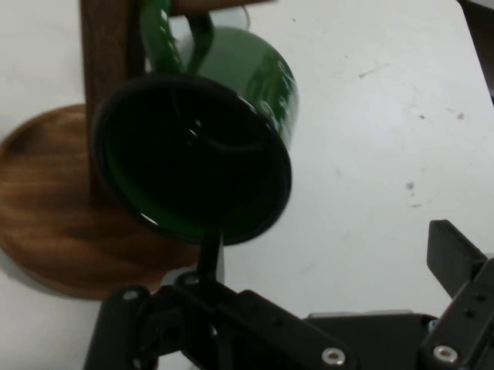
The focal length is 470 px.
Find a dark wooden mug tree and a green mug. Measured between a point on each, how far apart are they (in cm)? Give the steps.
Dark wooden mug tree: pixel (74, 240), depth ≈ 27.1 cm
Green mug: pixel (191, 139), depth ≈ 28.5 cm
Gap across the image ≈ 8.9 cm
Depth gap = 28.5 − 27.1 = 1.4 cm
Distance = √(gap across the image² + depth gap²) = √(8.9² + 1.4²) = 9.0 cm
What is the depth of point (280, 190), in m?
0.205
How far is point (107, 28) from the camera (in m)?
0.205
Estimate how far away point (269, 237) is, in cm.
31.3
